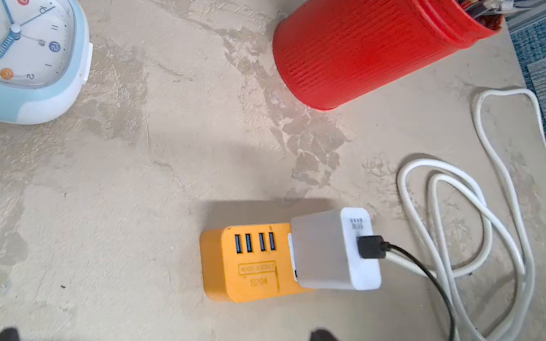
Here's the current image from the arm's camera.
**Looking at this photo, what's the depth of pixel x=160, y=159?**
28 cm.

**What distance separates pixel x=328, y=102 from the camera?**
40 cm.

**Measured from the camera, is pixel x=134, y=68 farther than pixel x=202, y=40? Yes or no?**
No.

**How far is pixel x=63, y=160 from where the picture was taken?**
24 cm.

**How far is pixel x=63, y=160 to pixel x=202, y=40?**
17 cm.

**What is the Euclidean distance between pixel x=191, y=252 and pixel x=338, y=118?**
22 cm.

